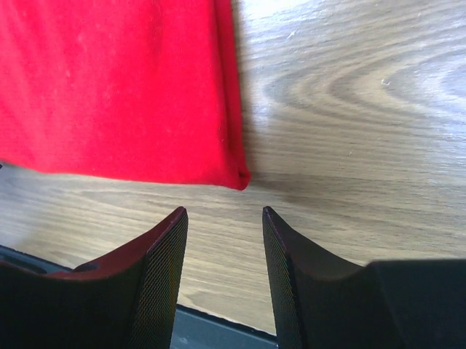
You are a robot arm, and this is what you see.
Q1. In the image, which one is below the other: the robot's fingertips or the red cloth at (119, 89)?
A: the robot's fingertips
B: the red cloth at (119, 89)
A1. A

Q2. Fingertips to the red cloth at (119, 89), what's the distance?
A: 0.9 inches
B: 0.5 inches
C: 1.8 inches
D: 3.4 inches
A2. D

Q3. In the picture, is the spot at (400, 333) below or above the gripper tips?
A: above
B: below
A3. B

